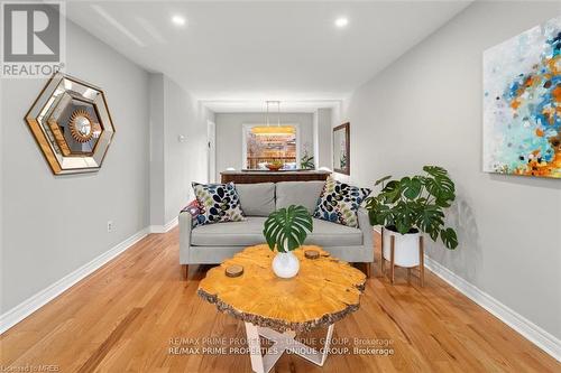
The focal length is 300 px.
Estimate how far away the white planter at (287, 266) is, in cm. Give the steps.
Edges: (271, 264), (299, 264)
Actual size ≈ 15.6 cm
Apparent size = 299 − 271 = 28 px
Distance from the camera = focal length × actual size ÷ apparent size = 300 × 15.6 ÷ 28 = 167.1 cm
